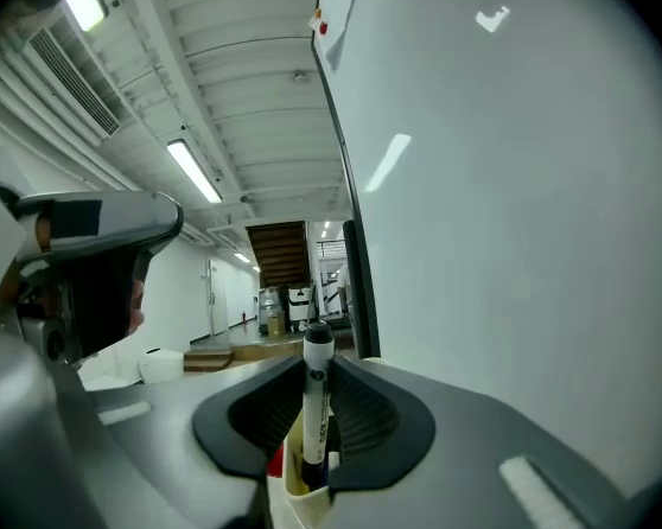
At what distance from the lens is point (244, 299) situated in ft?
13.930

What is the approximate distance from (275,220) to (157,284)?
224.5 centimetres

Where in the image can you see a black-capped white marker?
(316,397)

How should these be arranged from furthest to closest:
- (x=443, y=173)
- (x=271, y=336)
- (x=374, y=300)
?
(x=271, y=336) > (x=374, y=300) > (x=443, y=173)

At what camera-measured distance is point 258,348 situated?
8.625 feet

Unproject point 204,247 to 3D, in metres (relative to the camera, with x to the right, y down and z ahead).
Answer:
(-2.802, -0.417, 3.476)

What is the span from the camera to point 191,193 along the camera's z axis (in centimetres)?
215.9

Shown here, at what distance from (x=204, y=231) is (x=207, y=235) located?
84 millimetres

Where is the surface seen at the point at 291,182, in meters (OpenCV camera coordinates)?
(-0.581, -1.234, 2.520)

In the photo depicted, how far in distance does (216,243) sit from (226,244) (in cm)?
19.7

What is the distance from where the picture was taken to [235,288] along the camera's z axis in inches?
158.20

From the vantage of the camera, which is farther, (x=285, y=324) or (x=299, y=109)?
(x=285, y=324)

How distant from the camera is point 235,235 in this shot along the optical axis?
11.159 feet

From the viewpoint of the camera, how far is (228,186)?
223.1 centimetres

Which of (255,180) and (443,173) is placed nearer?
(443,173)

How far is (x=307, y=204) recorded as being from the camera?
320.5 centimetres

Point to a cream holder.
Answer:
(297, 507)

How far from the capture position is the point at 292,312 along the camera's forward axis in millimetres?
3439

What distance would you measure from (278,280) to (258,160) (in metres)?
2.780
